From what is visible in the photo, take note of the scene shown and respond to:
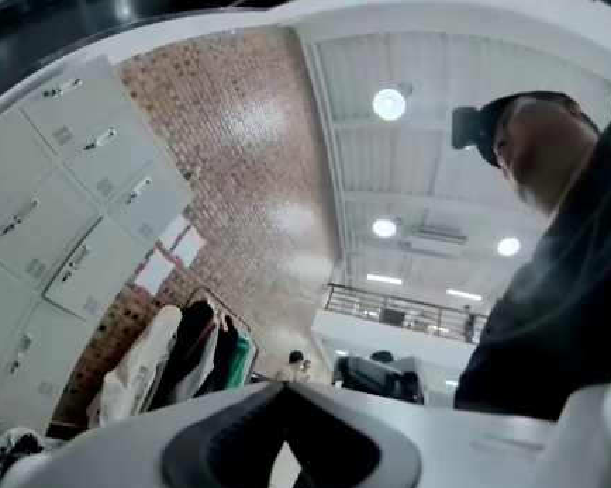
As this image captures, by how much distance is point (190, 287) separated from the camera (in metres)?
1.55

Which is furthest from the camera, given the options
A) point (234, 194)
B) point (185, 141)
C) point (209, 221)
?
point (234, 194)

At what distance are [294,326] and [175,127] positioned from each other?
11.802ft

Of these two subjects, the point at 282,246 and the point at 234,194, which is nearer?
the point at 234,194

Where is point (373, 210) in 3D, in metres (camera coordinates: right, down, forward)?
(1.744, -0.879, 5.479)

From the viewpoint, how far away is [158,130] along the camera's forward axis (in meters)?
1.17

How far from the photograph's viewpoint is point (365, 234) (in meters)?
6.15

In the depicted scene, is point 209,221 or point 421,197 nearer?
point 209,221

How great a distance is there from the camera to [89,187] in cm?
58.7

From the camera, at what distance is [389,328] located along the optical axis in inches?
173.75

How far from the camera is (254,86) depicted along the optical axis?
6.615 feet

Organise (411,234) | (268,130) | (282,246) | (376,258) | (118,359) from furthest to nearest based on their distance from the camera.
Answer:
(376,258) → (411,234) → (282,246) → (268,130) → (118,359)

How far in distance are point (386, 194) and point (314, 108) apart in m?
2.54

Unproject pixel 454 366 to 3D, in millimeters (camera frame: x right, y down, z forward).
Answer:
(3123, 2325, 3526)

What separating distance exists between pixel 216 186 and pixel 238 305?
1.27 meters

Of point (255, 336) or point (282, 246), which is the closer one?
point (255, 336)

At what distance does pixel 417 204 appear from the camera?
481.8cm

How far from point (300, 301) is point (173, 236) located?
2.92 m

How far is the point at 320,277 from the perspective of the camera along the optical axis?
4831mm

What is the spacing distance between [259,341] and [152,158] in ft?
8.37

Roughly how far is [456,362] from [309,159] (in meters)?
4.80

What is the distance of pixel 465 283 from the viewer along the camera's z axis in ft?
18.88

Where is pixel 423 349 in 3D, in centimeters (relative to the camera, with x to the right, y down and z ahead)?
(254.1, 210.5, 392.5)
